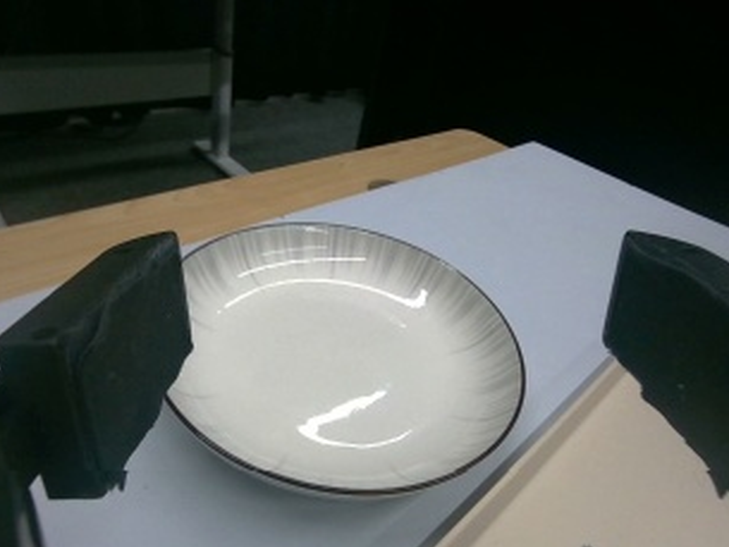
what is distance of point [223, 137] to the camera
Answer in centimeters.
182.4
What's the spatial distance between point [223, 96] and point [223, 137]? Answer in centimeters.
14.6
Given point [565, 309] and point [407, 316], return the one closer to the camera.
point [407, 316]
i need the depth for point [223, 96]
Answer in centimeters.
173.6
depth of point [283, 259]
Answer in centimeters.
30.8
Depth reading at point [225, 115]? Answer in centimeters.
178.2
Point [244, 220] is how far from the camera? Answer in centimeters.
40.8
